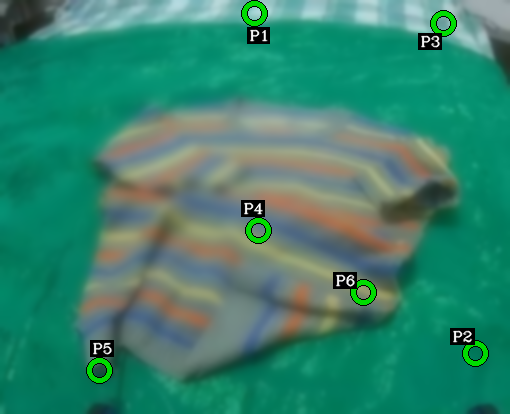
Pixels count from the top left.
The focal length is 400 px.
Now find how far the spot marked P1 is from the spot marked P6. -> 113.7 cm or so.
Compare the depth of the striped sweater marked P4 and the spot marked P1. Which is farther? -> Probably the spot marked P1.
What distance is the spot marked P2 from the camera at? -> That's 30.0 cm.
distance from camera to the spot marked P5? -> I'd say 29.9 cm.
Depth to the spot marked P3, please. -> The spot marked P3 sits about 120.0 cm away.
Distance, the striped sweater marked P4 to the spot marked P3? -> ~123.0 cm
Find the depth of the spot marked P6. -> About 35.5 cm from the camera.
